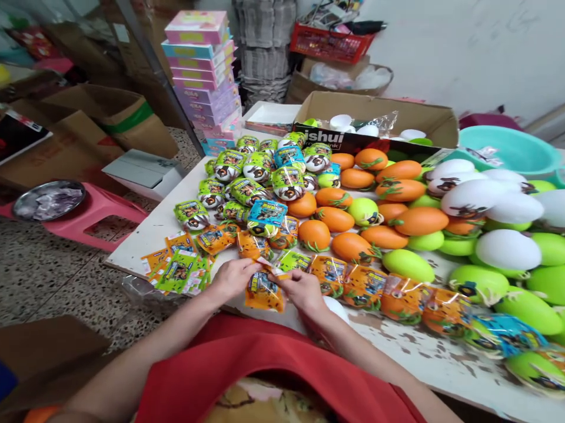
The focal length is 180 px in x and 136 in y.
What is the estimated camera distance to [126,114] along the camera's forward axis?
3.382ft

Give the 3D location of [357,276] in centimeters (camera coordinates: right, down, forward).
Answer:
(18.0, 21.2, 48.0)

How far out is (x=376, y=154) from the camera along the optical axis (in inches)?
24.97

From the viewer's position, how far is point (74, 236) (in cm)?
80.5

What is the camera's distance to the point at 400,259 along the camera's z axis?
1.740 feet

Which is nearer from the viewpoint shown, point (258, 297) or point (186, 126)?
point (258, 297)

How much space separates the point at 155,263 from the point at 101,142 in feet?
4.040

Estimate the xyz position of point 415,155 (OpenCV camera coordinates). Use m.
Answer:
(0.503, -0.287, 0.762)

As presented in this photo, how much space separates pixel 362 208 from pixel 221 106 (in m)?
0.600

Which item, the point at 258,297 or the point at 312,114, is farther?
the point at 312,114

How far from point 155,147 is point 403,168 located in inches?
67.23

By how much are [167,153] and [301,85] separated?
1.331 meters

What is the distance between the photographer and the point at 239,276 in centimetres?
31.3

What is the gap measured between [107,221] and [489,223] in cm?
207.6

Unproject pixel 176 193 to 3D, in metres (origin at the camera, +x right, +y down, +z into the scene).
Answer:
(-0.413, -0.095, 0.666)

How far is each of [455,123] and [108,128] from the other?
1752 mm

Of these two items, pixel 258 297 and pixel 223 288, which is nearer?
pixel 223 288

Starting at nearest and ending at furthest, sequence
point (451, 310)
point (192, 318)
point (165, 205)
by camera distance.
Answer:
point (192, 318), point (451, 310), point (165, 205)

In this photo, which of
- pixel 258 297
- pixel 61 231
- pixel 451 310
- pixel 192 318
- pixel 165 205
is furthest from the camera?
pixel 61 231

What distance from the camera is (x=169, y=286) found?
488mm

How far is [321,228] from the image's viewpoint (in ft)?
1.760

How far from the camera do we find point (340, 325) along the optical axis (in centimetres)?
29.8

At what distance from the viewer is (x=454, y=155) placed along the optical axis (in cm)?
71.0
